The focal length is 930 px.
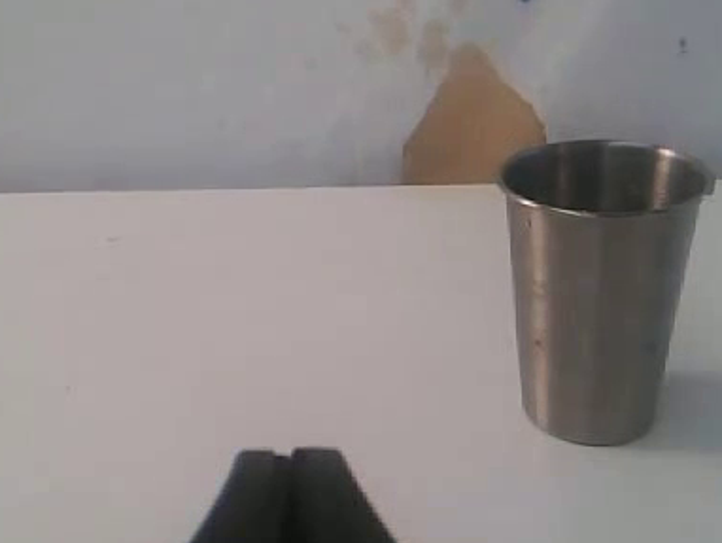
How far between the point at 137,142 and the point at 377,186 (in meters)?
0.204

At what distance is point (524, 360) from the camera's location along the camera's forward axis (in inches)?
17.63

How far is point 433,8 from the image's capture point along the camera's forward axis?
2.321ft

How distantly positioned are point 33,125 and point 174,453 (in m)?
0.420

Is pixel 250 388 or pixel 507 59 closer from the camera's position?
pixel 250 388

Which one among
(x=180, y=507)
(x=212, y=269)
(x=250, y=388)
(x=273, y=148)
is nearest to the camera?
(x=180, y=507)

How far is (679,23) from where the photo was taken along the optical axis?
2.328 ft

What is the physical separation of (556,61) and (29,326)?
435 millimetres

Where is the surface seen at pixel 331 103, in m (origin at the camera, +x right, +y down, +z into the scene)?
(-0.024, -0.135, 0.743)

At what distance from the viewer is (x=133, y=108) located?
74.7cm

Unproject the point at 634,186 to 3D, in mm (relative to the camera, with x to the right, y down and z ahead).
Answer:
(127, -40, 450)

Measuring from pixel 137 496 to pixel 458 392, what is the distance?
0.170m

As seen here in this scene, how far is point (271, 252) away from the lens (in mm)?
637

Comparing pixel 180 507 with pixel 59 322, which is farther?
pixel 59 322

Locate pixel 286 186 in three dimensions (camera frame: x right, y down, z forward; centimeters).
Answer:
(-6.3, -7.2, 78.0)

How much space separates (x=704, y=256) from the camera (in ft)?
2.013

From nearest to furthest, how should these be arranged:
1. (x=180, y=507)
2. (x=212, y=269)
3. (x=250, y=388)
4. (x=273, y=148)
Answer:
(x=180, y=507) → (x=250, y=388) → (x=212, y=269) → (x=273, y=148)

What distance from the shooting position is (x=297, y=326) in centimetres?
54.5

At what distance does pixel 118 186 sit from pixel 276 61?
0.178m

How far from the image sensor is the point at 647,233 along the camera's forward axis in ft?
1.270

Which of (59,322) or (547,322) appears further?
(59,322)

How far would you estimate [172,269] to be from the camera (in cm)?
61.7

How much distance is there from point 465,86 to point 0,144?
0.389 meters
